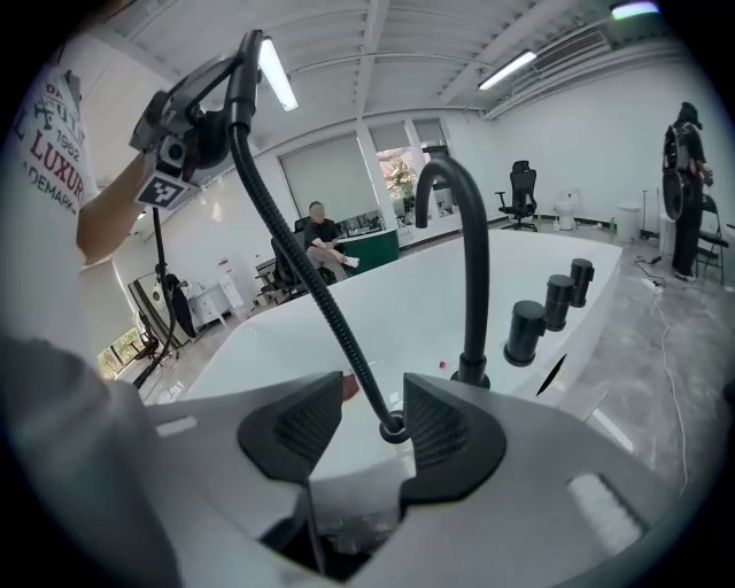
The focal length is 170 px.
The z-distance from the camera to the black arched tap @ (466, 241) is 0.15 meters.
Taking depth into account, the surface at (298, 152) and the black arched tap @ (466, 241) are 3.96 meters apart.
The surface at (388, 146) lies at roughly 2.82 meters from the camera.
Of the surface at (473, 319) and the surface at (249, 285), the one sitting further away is the surface at (249, 285).
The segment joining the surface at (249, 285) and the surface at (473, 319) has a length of 4.10 meters.
